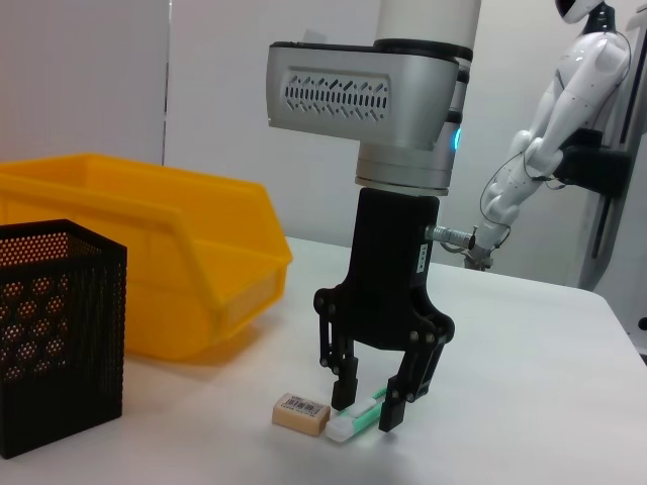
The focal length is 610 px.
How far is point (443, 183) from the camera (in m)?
0.324
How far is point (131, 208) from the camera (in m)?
0.418
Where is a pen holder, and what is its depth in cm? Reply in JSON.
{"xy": [56, 338], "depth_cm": 33.3}
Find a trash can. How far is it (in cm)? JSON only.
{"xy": [153, 254], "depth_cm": 42.7}
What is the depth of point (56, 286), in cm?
32.4
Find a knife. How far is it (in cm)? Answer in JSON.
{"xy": [356, 418], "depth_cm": 38.7}
